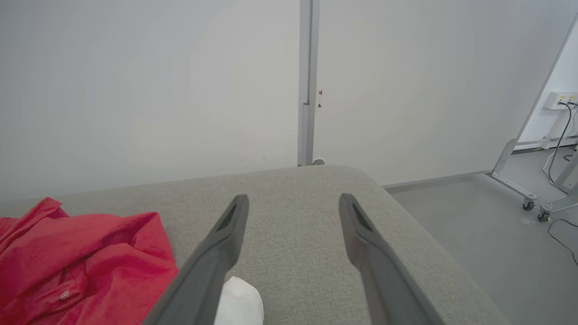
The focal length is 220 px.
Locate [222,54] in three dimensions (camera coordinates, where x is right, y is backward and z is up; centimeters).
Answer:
(-15.2, -51.3, 24.6)

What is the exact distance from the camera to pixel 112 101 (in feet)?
1.61

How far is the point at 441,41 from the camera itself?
0.69 metres

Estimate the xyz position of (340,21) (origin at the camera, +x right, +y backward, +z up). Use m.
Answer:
(0.140, -0.596, 0.376)

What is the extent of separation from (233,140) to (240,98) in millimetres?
117

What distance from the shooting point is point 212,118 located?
0.57 metres

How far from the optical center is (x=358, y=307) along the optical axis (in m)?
0.24

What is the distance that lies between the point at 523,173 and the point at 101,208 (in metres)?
1.82

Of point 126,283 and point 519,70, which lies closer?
point 126,283

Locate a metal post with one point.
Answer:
(306, 81)

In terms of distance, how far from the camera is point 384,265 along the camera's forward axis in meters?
0.07

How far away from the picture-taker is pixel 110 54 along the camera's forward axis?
17.74 inches

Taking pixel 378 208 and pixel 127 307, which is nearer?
pixel 127 307

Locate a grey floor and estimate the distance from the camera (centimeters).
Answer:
[487,225], 92.0 centimeters

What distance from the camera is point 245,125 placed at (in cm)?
60.3

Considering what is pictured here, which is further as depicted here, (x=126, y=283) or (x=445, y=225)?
(x=445, y=225)

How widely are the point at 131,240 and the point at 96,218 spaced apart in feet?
0.15

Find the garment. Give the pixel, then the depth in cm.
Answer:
[81, 262], 21.8 cm

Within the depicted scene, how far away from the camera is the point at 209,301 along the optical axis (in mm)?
64

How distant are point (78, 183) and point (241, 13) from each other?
1.882 ft
